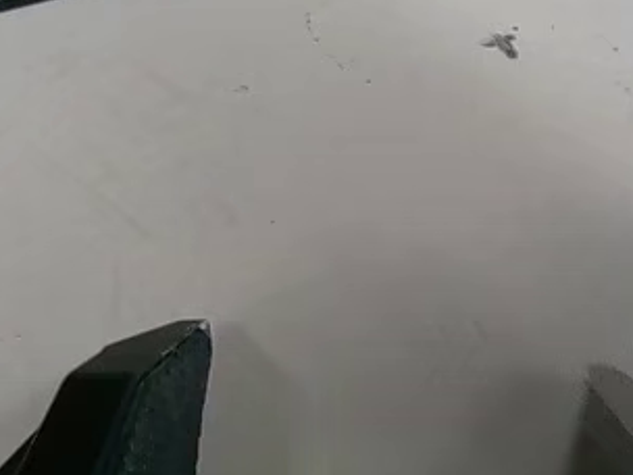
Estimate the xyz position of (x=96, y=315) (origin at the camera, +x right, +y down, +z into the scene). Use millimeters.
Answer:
(-30, 11, 113)

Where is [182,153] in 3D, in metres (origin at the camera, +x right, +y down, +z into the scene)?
(-0.022, -0.014, 0.138)

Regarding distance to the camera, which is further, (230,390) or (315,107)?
(315,107)

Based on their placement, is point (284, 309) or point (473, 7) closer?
point (284, 309)

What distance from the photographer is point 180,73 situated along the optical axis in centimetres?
15.5

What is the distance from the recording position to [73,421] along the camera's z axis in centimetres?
7.4

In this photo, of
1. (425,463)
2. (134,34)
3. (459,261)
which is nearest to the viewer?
(425,463)

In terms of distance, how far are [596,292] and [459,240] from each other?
0.070 feet

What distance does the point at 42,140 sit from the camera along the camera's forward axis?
142mm

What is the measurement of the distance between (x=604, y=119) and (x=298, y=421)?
0.082m

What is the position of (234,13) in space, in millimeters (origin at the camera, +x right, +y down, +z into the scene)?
(-16, -45, 170)

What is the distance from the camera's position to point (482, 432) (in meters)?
0.100

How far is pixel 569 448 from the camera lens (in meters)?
0.098

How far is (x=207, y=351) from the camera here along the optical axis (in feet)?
0.351

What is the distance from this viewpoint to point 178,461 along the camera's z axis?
91 mm

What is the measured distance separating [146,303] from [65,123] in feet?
0.149

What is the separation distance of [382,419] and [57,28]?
109 mm

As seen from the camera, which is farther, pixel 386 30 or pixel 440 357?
pixel 386 30

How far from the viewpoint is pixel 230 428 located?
0.100m

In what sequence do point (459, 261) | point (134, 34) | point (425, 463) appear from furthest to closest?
point (134, 34)
point (459, 261)
point (425, 463)

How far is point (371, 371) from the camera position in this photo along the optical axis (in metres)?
0.106

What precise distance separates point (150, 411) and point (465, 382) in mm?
43

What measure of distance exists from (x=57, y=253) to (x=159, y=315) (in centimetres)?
2.0
